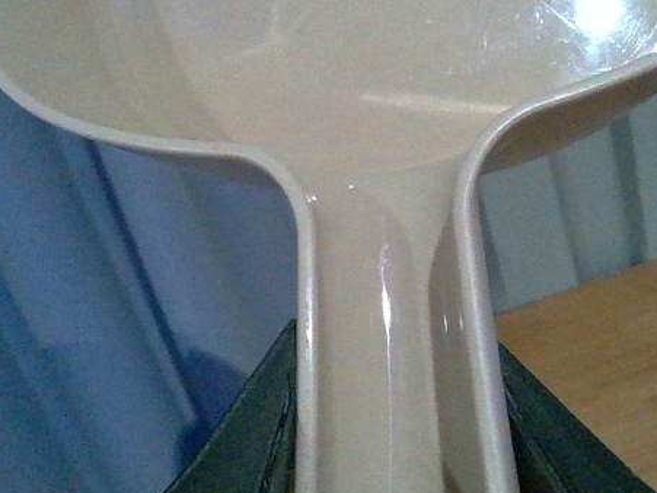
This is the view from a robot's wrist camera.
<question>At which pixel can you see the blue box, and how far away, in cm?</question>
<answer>I don't see any blue box in this image.</answer>
<question>Need to know the nearer one: the cream plastic dustpan at (423,6) or the spot at pixel (383,363).</question>
<answer>The nearer one is the spot at pixel (383,363).</answer>
<question>Looking at this photo, is the spot at pixel (445,257) or the spot at pixel (64,293) farther from where the picture was taken?</question>
<answer>That would be the spot at pixel (64,293).</answer>
<question>The spot at pixel (380,79) and the spot at pixel (552,409): which one is nearer to the camera?</question>
<answer>the spot at pixel (552,409)</answer>
